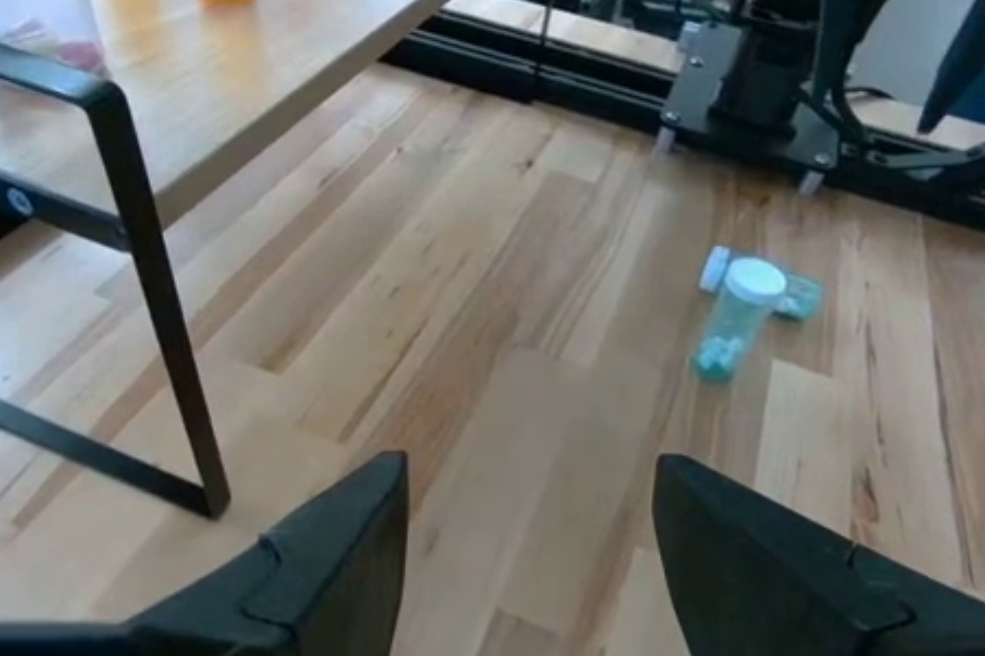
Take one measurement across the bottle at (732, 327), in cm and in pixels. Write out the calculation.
Physical span ~ 6.8 cm
Edges: (706, 380), (765, 262)
Span in pixels = sqrt((765 - 706)**2 + (380 - 262)**2) = 132 px
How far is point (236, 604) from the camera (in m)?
0.061
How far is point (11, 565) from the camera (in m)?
0.262
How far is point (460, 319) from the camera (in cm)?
37.8
